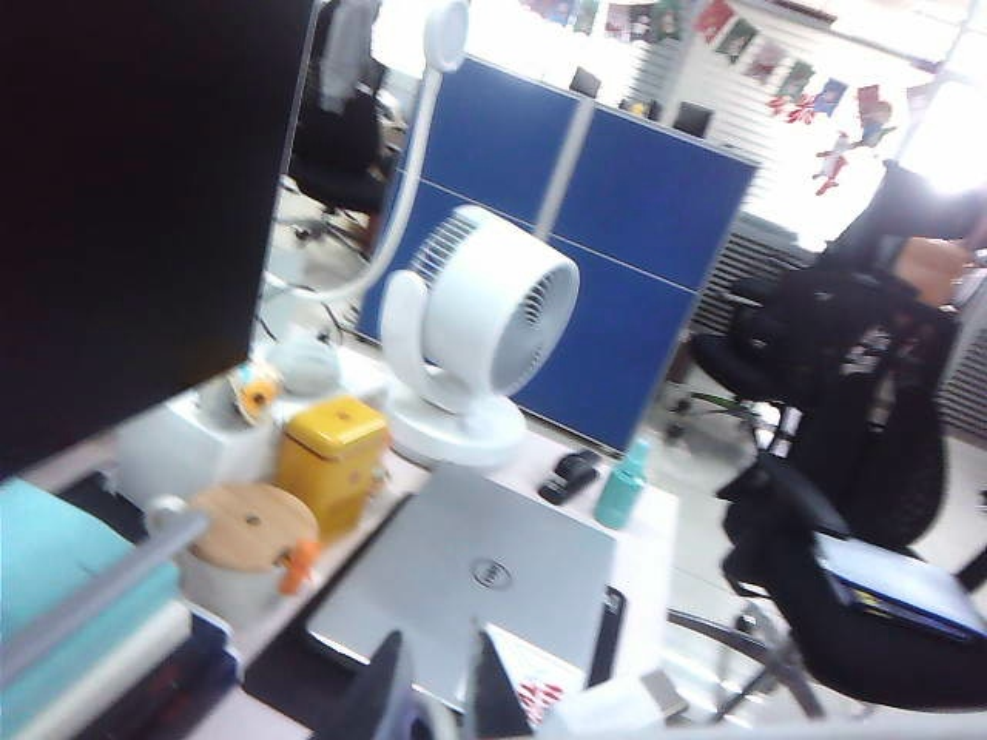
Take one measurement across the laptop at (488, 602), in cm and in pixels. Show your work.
Real span ≈ 23.0 cm
Opposite edges: (367, 547), (593, 650)
Apparent span = sqrt((593 - 367)^2 + (650 - 547)^2) = 248 px
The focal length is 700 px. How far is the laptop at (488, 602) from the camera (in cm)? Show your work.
Distance from the camera = focal length * real span / apparent span = 700 * 23.0 / 248 = 64.9 cm
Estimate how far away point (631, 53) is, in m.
4.417
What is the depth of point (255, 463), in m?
0.618
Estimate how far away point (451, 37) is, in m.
0.612
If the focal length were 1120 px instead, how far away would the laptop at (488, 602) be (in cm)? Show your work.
Distance from the camera = focal length * real span / apparent span = 1120 * 23.0 / 248 = 103.9 cm
